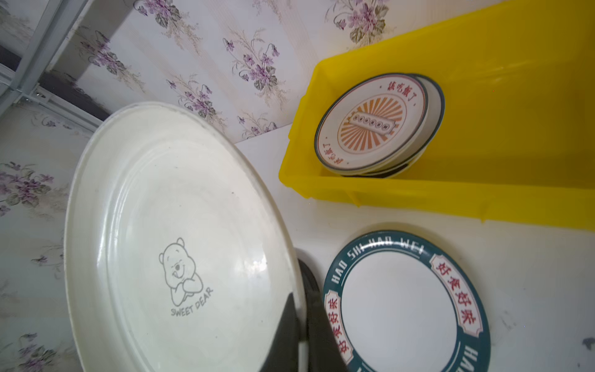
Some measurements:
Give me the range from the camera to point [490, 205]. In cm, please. roughly 20.9 cm
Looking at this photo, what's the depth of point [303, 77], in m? roughly 0.463 m
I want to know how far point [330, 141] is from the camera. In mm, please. roughly 367 mm
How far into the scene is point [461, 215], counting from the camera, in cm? roughly 26.1 cm
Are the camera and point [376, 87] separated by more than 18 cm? yes
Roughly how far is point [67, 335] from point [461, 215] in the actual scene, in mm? roughly 905 mm
